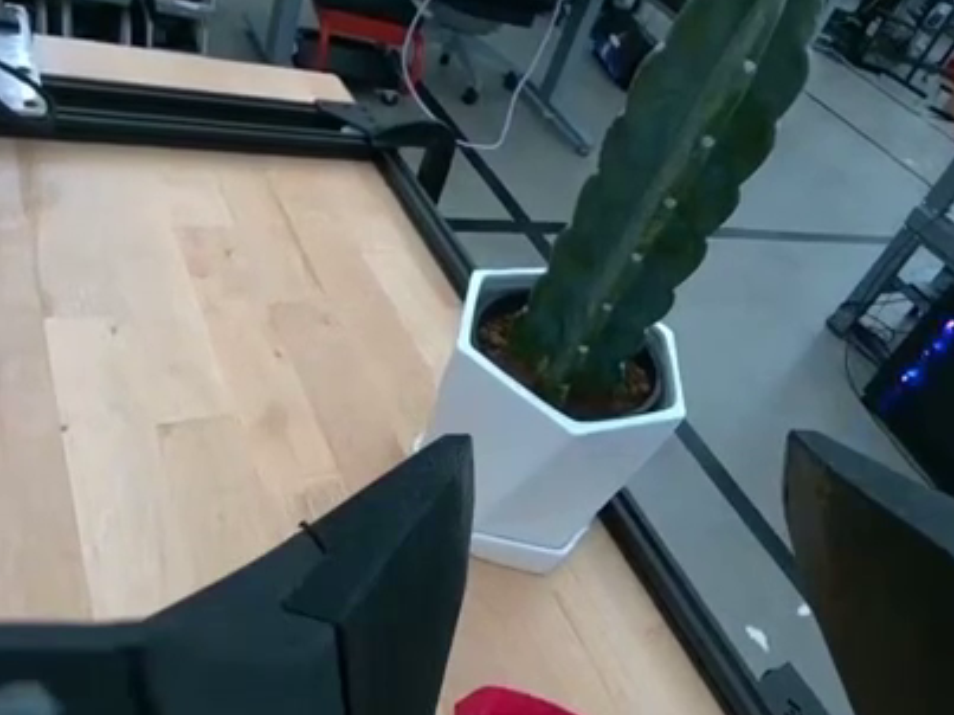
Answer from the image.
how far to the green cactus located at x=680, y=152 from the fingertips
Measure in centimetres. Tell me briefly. 25.3cm away.
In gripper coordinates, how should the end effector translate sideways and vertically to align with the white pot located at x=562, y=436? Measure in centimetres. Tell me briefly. The gripper should go 0.6cm left and 12.4cm down.
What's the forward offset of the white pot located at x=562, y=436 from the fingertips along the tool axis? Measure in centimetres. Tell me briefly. Around 24.0cm to go.
